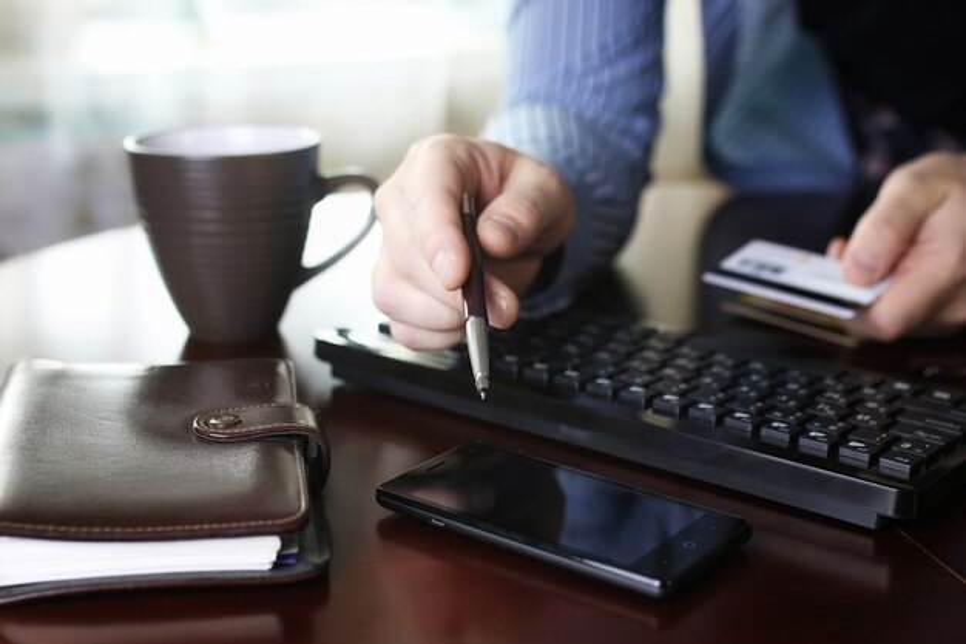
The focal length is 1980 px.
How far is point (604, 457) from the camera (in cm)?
76.7
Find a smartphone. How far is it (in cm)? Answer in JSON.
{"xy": [568, 516], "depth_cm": 69.4}
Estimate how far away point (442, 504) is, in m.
0.703
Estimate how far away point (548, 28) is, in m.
1.170
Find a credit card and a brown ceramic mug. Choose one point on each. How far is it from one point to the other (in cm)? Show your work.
Credit card: at (793, 278), depth ≈ 99.2 cm
Brown ceramic mug: at (232, 221), depth ≈ 87.7 cm
Gap in the image plane ≈ 26.8 cm
Depth gap = 99.2 − 87.7 = 11.5 cm
Distance = √(gap in the image plane² + depth gap²) = √(26.8² + 11.5²) = 29.2 cm
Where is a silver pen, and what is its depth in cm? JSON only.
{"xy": [476, 300], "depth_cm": 77.9}
